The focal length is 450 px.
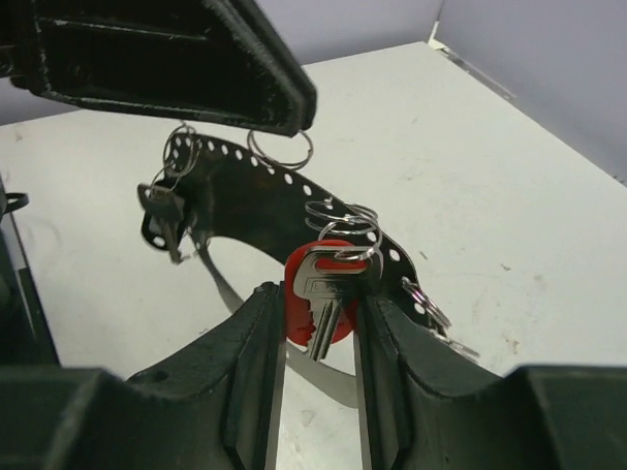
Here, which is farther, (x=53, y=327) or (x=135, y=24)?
(x=53, y=327)

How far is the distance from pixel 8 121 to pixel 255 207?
535 mm

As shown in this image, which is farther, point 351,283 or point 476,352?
point 476,352

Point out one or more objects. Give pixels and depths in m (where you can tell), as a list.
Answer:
- red tag [299,316]: 0.136 m
- dark grey key [160,213]
- keyring [256,186]

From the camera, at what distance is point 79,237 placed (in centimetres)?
44.3

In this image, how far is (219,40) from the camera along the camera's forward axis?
0.431ft

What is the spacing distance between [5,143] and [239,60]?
1.673ft

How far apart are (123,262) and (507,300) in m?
0.38

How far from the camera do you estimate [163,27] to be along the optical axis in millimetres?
132

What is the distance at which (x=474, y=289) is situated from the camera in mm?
457

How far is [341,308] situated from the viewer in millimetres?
134

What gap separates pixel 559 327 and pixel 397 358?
428 mm

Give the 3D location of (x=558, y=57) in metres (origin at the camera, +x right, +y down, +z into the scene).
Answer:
(0.382, -0.277, 0.681)

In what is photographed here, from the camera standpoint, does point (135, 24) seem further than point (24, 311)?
No

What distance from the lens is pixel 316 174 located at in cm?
54.7

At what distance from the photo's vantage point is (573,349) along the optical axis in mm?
422

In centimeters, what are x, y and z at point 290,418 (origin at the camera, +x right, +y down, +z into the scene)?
(-1.7, 14.4, 34.9)

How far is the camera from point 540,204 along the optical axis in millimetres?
564
